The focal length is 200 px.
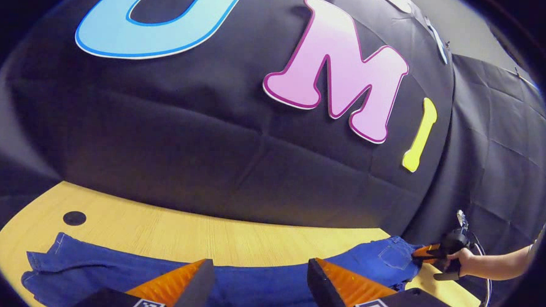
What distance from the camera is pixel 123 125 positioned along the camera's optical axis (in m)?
0.268

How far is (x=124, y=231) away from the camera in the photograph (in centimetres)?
26.4

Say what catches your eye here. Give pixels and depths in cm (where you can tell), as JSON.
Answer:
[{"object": "cuffs", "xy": [49, 262]}, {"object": "jeans", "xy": [238, 299], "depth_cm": 20.9}]

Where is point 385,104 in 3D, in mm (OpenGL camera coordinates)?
(278, 146, -418)

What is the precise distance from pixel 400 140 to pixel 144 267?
692 millimetres

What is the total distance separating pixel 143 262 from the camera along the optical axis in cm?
20.9

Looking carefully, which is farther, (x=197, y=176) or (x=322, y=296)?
(x=197, y=176)

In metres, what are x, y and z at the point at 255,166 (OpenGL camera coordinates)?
(-0.034, -0.028, -0.383)

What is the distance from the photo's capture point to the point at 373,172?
1.655 feet

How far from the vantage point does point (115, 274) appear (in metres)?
0.163

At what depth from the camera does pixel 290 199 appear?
44.9 centimetres

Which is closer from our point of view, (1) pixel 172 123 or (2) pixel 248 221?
(1) pixel 172 123

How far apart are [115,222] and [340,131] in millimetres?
518

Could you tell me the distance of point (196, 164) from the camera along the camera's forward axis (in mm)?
347

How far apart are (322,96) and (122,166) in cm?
42.2

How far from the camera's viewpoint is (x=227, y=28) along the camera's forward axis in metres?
0.257

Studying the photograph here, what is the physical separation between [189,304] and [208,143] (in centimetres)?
29.6

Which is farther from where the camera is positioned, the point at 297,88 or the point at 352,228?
the point at 352,228
